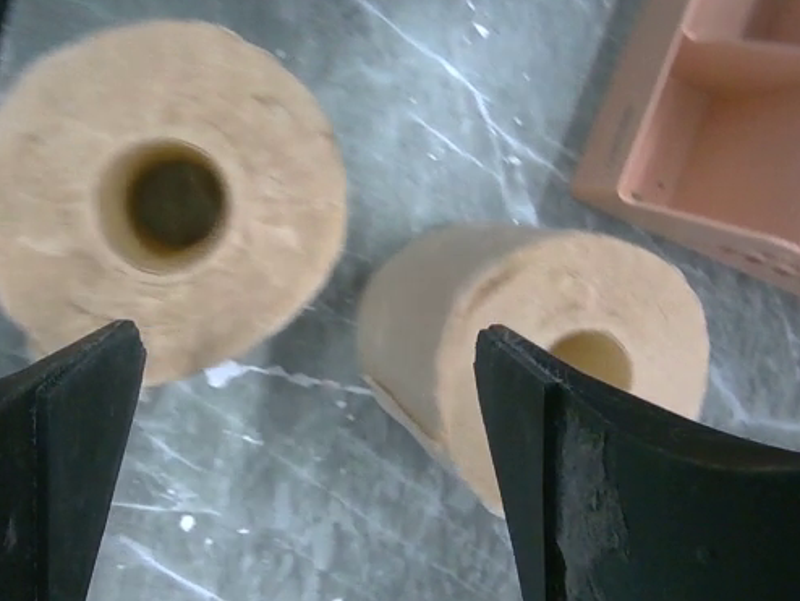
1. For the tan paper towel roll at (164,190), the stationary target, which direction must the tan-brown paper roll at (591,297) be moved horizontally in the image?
left
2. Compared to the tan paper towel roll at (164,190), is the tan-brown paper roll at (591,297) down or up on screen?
down
